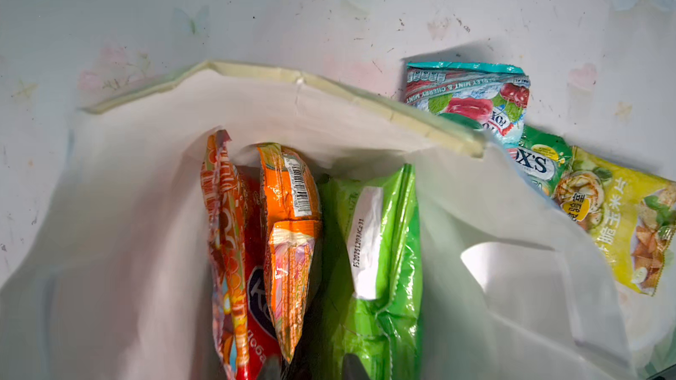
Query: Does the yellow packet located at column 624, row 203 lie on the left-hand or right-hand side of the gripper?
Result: Should be right.
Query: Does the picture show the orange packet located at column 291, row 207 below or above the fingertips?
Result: The orange packet located at column 291, row 207 appears above the fingertips in the picture.
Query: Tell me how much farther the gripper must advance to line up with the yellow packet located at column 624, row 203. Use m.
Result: Roughly 0.222 m ahead of the tips.
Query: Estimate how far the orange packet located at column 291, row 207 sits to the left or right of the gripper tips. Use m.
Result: Approximately 0.010 m left.
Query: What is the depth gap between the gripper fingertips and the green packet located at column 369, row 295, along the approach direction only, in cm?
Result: Roughly 3.5 cm ahead of the tips.
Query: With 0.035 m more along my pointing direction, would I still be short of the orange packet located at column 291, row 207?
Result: yes
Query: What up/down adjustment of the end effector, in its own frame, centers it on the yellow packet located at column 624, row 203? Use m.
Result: The gripper should go 0.062 m down.
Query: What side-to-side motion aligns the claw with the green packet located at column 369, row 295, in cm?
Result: Should be 2.7 cm right.
